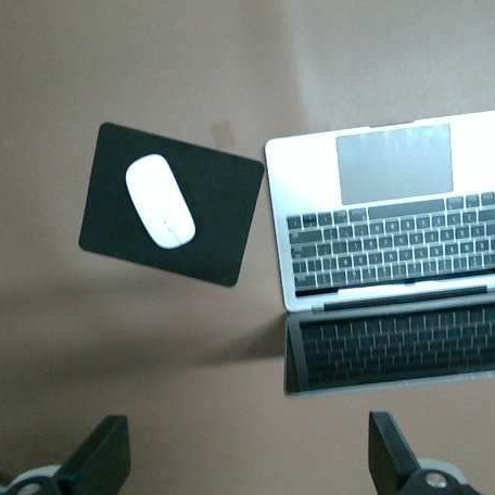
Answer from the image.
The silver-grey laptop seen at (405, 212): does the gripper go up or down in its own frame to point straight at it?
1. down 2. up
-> 2.
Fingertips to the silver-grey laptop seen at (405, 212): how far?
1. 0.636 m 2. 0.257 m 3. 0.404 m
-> 3.
